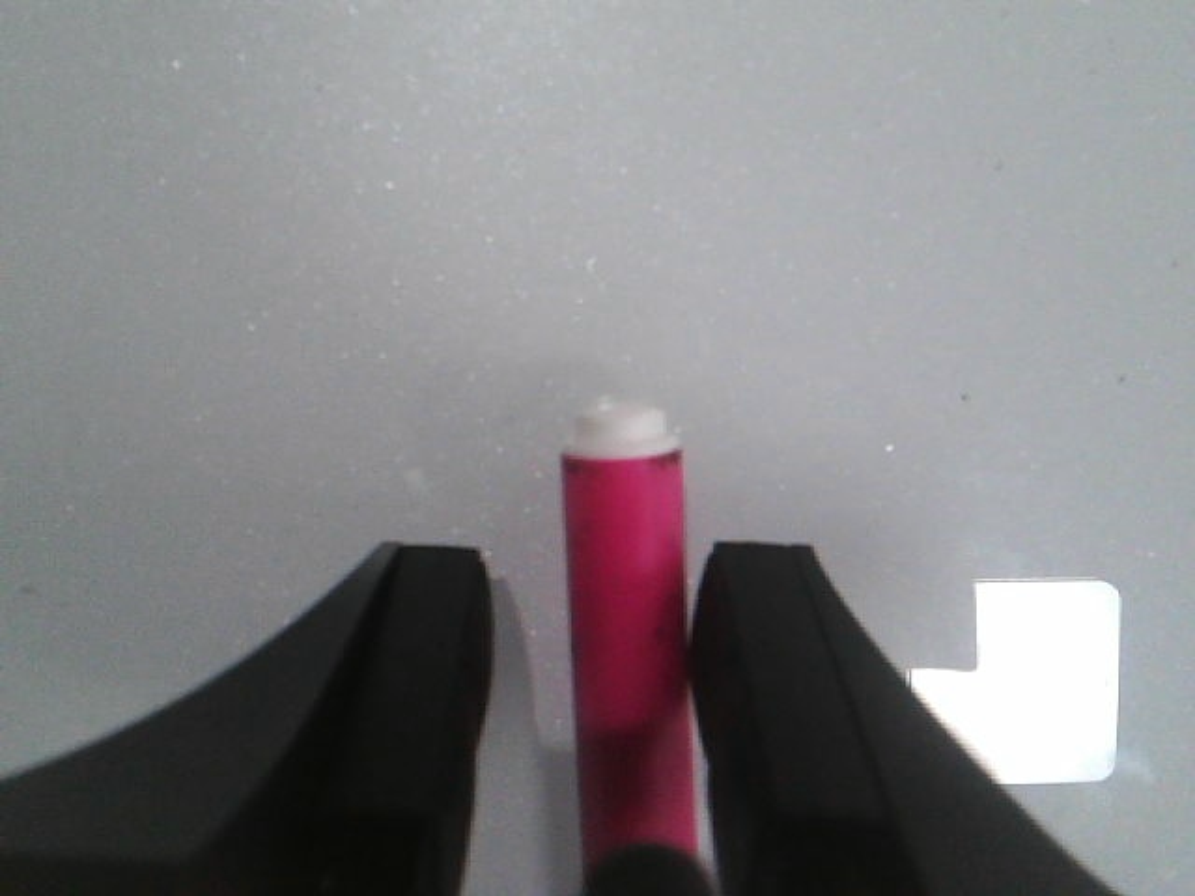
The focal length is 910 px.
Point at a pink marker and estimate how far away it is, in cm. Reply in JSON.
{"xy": [624, 476], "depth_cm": 11.0}
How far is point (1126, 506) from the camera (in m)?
0.12
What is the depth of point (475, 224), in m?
0.12
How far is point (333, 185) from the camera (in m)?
0.12
